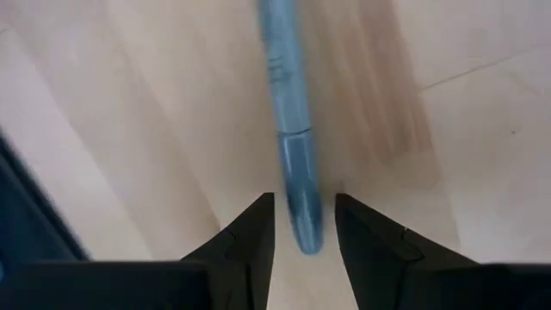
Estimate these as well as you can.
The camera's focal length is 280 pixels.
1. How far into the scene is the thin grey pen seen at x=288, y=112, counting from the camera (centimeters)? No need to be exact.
10
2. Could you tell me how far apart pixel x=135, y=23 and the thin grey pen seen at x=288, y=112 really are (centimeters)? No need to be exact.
7
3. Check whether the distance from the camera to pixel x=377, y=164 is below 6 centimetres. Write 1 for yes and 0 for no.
0
